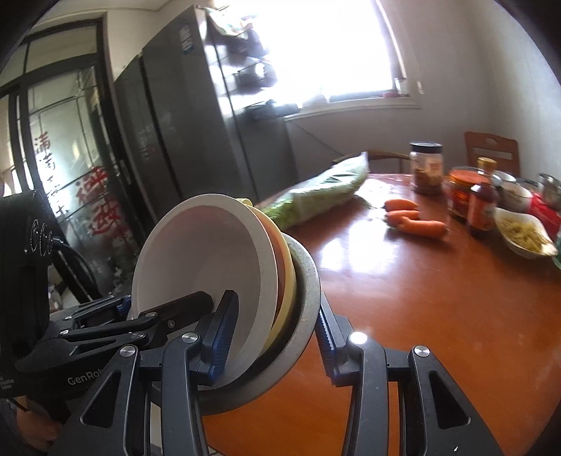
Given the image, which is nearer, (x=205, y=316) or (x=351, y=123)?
(x=205, y=316)

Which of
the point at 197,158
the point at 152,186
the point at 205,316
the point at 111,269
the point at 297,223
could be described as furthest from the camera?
the point at 152,186

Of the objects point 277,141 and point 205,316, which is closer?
point 205,316

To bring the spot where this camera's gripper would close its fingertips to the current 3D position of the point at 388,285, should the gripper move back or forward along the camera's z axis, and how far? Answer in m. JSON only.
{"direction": "forward", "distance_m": 0.146}

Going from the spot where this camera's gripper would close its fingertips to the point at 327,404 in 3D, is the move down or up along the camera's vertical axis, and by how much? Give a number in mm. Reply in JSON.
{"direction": "down", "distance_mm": 125}

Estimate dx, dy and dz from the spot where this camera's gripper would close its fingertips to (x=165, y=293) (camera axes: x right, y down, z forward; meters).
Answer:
(-0.081, 0.002, 0.009)

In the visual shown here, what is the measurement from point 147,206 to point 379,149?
5.526 ft

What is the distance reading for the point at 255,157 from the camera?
102.8cm

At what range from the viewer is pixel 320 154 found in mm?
1362

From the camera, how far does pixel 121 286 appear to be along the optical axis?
117.4cm

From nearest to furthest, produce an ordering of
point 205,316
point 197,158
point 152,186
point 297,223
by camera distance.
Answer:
point 205,316, point 297,223, point 197,158, point 152,186

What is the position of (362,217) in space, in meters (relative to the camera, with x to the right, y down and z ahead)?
(0.192, -0.051, 0.459)

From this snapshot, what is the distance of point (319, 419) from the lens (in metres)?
0.151

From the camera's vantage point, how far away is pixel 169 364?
0.059 meters

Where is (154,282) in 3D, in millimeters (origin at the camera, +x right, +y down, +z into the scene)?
(-86, 30, 134)

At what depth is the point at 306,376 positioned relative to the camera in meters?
0.197

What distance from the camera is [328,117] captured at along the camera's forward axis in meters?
1.210

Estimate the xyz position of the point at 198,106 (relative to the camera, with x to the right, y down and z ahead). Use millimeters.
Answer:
(-357, -608, 807)

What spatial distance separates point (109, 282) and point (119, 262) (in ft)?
0.570

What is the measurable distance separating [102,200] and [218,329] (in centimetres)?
162.6

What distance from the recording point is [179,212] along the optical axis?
0.414 feet

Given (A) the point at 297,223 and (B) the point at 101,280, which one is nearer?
(A) the point at 297,223

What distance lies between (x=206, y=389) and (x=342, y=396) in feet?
0.518

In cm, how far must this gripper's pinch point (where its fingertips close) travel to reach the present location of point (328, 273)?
22.0

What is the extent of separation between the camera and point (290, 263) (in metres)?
0.099

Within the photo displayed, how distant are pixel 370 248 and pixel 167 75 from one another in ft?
3.900

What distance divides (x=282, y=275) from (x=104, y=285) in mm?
1677
